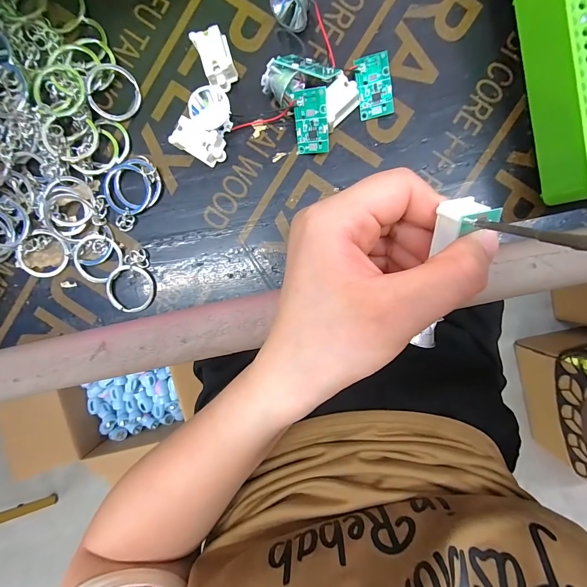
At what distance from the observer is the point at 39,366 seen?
0.627 ft

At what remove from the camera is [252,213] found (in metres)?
0.192

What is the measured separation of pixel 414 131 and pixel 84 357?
9.57 inches

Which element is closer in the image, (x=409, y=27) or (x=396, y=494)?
(x=409, y=27)

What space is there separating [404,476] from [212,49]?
1.007ft

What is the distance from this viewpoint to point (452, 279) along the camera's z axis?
11.1cm

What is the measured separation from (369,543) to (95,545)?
0.627 feet

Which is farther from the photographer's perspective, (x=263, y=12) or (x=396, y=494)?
(x=396, y=494)

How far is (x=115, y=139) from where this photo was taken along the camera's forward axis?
0.619 feet

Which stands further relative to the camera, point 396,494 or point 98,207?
point 396,494

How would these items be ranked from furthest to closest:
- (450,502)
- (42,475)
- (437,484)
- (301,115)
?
(42,475) > (437,484) > (450,502) > (301,115)

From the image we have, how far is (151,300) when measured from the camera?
7.69 inches

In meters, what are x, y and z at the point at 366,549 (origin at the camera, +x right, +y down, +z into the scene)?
(0.044, 0.154, 0.185)

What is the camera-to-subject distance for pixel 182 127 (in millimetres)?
175

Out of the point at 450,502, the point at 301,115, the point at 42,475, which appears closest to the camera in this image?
the point at 301,115

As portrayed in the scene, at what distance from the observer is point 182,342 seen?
0.613ft

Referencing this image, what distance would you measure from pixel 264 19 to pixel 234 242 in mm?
133

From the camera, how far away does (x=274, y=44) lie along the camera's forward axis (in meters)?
0.186

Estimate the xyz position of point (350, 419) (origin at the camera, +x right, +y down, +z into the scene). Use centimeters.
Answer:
(4.6, 10.1, 24.7)

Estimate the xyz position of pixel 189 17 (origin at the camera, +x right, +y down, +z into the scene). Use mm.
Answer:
(-63, -166, 185)

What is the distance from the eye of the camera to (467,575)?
162mm

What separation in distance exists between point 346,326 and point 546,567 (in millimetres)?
175
